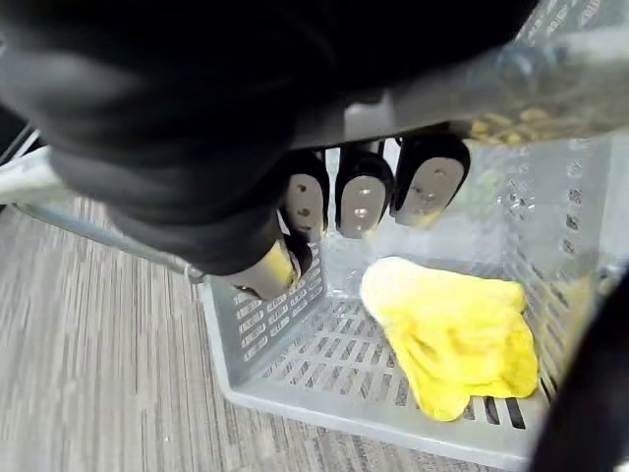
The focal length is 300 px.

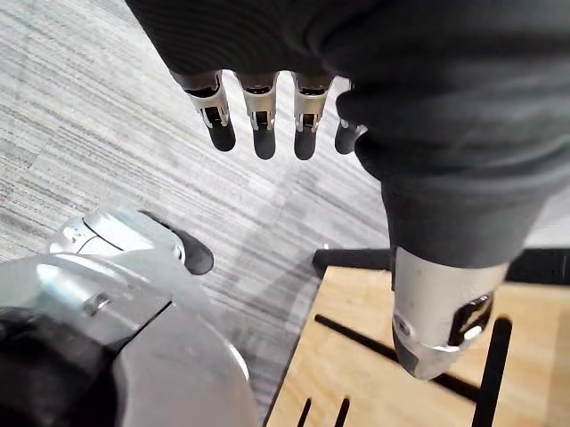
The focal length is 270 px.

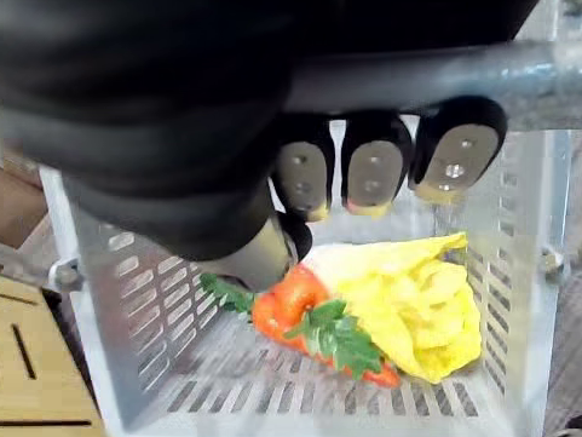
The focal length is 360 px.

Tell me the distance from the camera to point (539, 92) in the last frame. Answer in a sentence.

Seen from the camera, point (539, 92) in the last frame lies at a depth of 3.0 inches.

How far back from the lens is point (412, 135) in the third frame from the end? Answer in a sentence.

Point (412, 135) in the third frame from the end is at a depth of 3.2 inches.

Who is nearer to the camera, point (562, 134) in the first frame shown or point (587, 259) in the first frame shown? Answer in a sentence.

Of point (562, 134) in the first frame shown and point (587, 259) in the first frame shown, the camera is closer to point (562, 134) in the first frame shown.

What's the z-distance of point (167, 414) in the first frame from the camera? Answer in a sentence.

Measured from the camera, point (167, 414) in the first frame is 28.7 inches away.

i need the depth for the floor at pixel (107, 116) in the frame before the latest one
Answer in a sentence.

The distance between the lens and the floor at pixel (107, 116) in the frame before the latest one is 21.9 inches.

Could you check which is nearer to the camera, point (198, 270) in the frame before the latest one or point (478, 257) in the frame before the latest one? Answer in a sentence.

Weighing point (198, 270) in the frame before the latest one against point (478, 257) in the frame before the latest one for camera distance, the nearer is point (478, 257) in the frame before the latest one.

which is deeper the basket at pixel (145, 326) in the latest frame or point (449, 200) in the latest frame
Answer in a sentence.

Comparing the basket at pixel (145, 326) in the latest frame with point (449, 200) in the latest frame, the object at greater depth is the basket at pixel (145, 326) in the latest frame.

